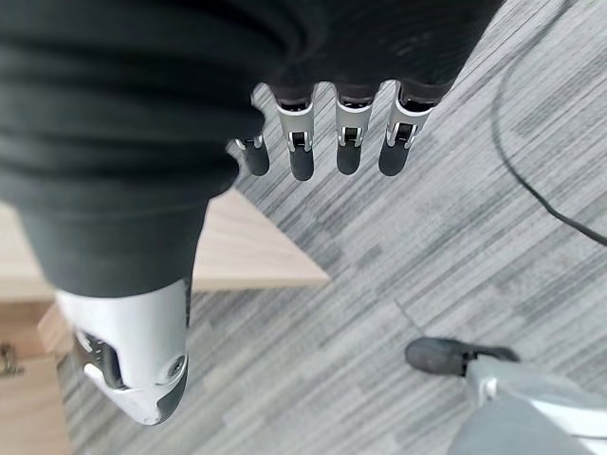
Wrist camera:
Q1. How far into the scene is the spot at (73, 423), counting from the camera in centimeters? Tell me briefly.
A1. 93.9 cm from the camera.

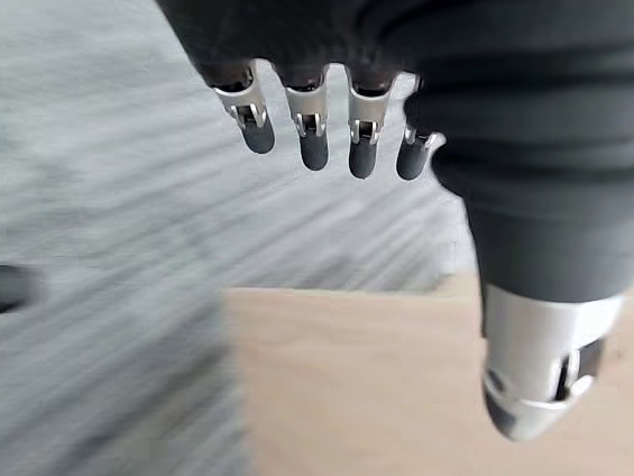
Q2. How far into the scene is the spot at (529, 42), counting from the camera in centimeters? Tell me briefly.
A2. 4.2 cm from the camera.

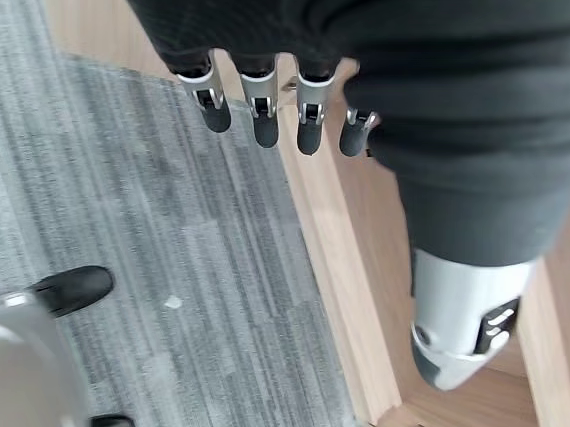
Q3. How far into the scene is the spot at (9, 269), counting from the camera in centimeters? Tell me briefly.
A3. 48.6 cm from the camera.

